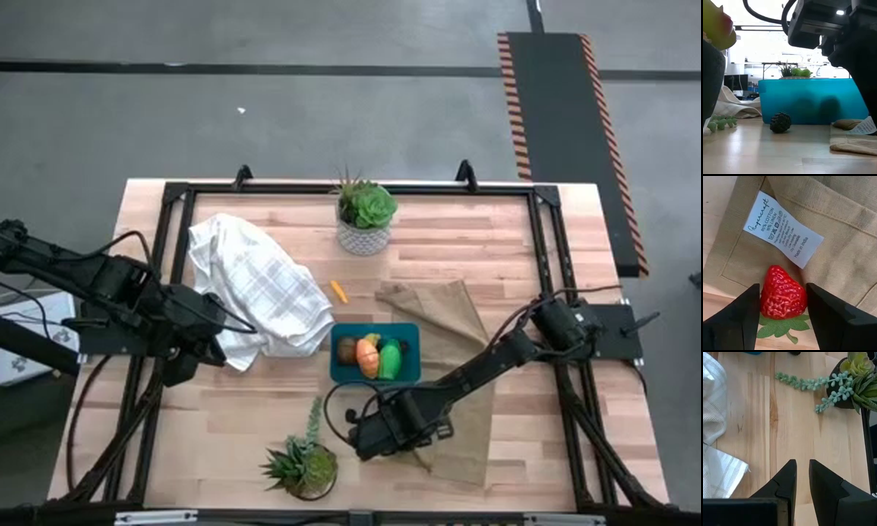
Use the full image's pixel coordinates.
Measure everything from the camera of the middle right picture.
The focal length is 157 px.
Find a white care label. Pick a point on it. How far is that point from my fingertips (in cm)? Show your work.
Where the fingertips would meet: at (785, 289), depth: about 10.9 cm
White care label: at (783, 229), depth: about 9.2 cm
Ahead = object depth - fingertip depth = 9.2 - 10.9 = -1.7 cm
Right of the fingertips: about -0.3 cm
Down from the fingertips: about -3.8 cm
Distance = sqrt(ahead^2 + right^2 + down^2) = sqrt((-1.7)^2 + (-0.3)^2 + (-3.8)^2) = 4.2 cm
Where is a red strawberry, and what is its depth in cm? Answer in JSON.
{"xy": [783, 296], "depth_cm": 9.1}
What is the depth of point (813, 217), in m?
0.091
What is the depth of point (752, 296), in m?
0.084
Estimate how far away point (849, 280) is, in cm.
11.6
